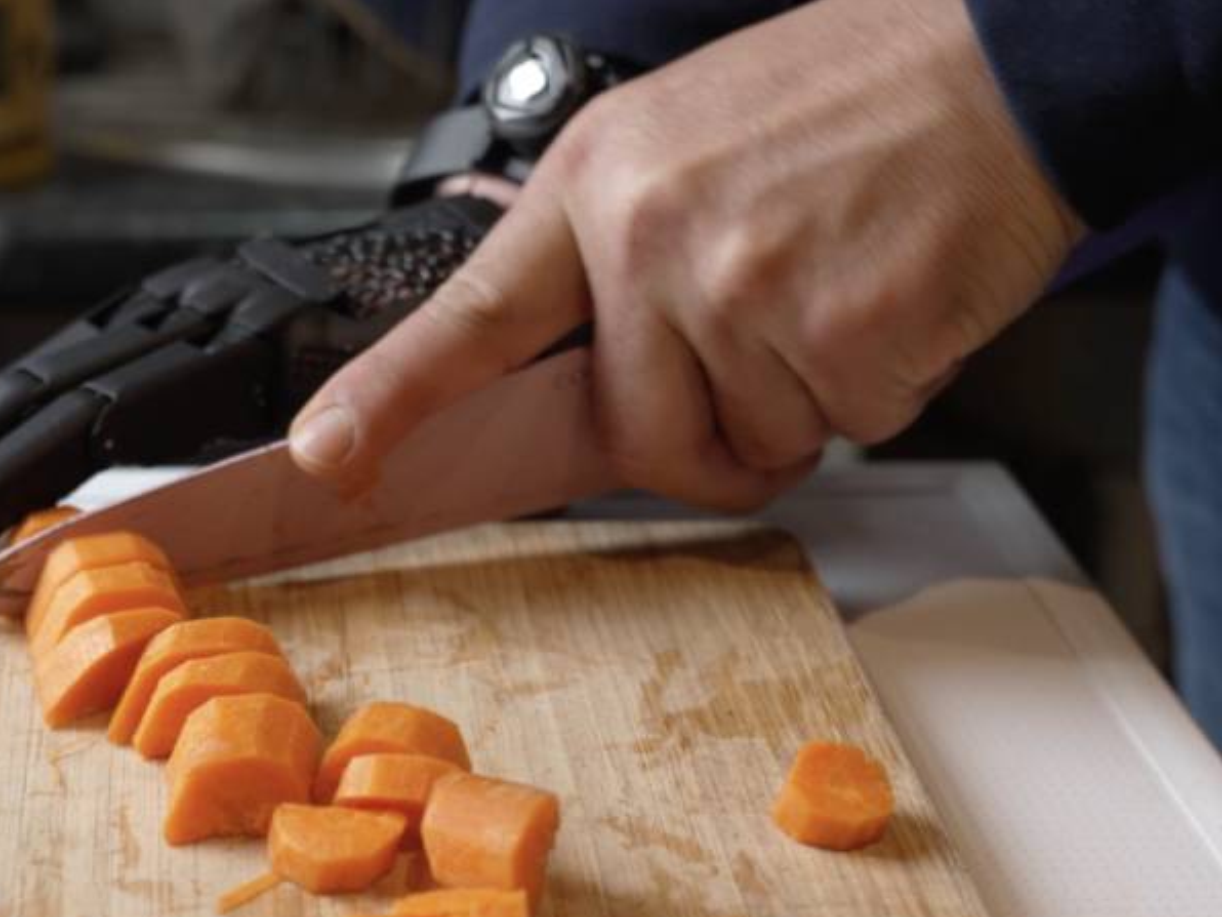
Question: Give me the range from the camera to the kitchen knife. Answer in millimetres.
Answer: 628

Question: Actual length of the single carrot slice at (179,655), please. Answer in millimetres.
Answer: 40

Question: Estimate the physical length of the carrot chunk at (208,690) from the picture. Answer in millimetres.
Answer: 35

